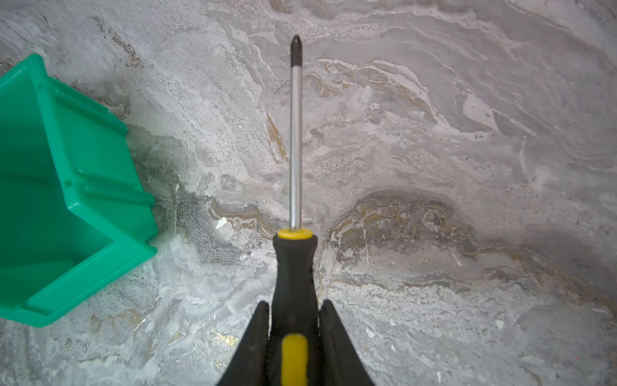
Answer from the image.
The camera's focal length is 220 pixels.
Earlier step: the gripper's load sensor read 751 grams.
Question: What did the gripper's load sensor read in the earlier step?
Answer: 751 grams

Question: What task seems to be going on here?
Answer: The gripper seems to be picking up or moving a screwdriver, perhaps to put it in the green bin.

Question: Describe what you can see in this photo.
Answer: A black and yellow screwdriver with a metal shaft is held between dark gripper fingers at the bottom of the view. A green plastic bin is partly visible at the left edge. Both are seen against a grey, marbled surface with some brownish streaks.

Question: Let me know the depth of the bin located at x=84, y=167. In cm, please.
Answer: 16.1

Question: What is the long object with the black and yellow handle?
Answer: It is a screwdriver.

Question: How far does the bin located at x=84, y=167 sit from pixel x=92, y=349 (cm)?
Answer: 16.6

